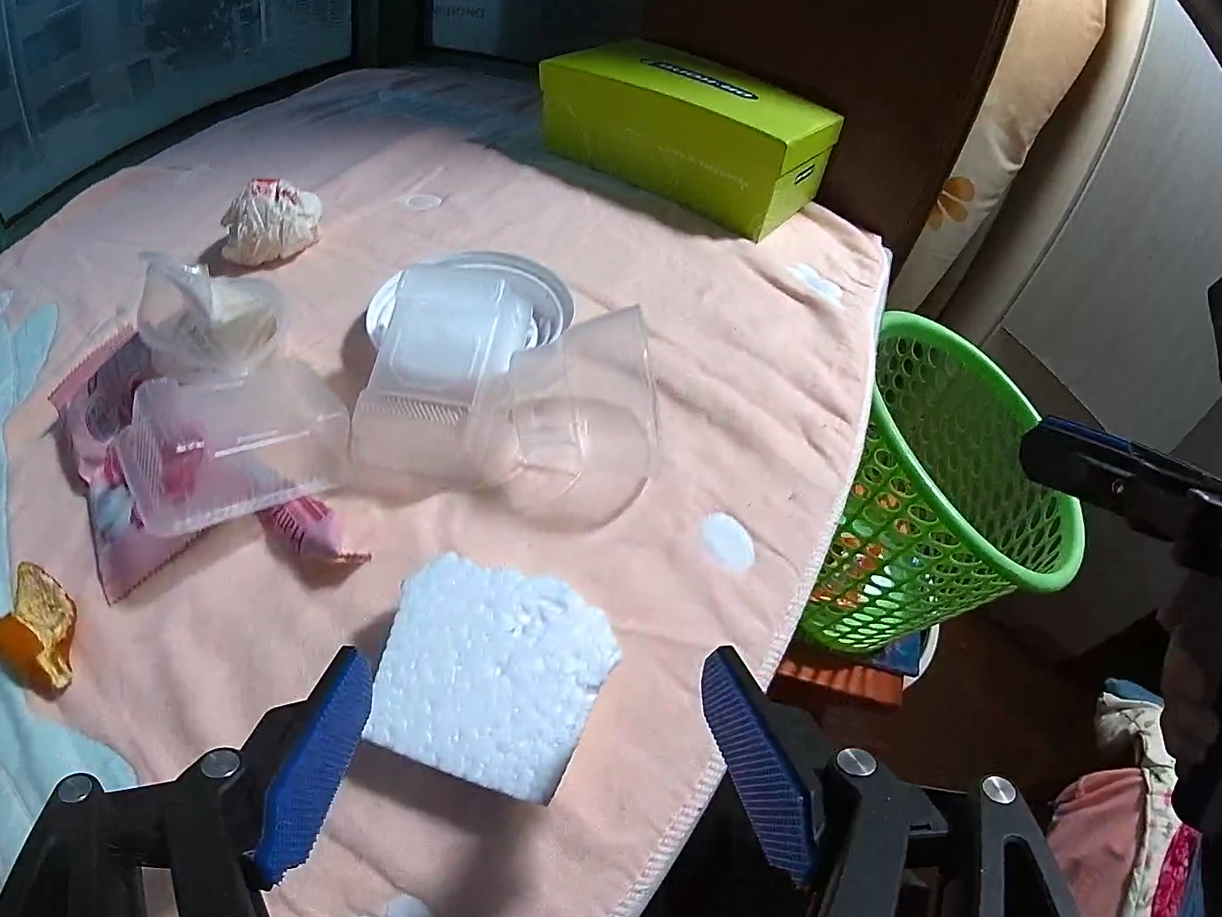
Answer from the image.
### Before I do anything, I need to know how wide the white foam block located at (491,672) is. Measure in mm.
59 millimeters

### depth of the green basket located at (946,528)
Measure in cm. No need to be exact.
27 centimeters

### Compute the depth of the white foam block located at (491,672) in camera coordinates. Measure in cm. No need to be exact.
14 centimeters

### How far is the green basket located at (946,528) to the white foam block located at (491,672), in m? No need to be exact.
0.29 meters

